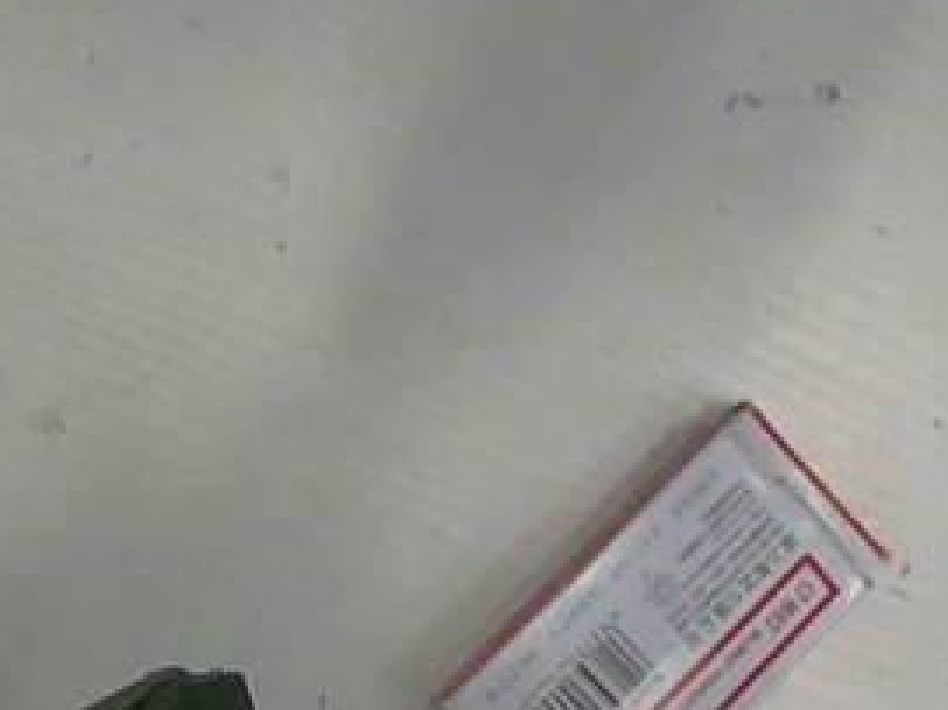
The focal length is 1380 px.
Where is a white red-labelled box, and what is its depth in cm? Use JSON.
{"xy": [613, 683], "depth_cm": 23.0}
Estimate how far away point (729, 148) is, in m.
0.245
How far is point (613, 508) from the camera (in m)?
0.243
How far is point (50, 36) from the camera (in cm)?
21.5
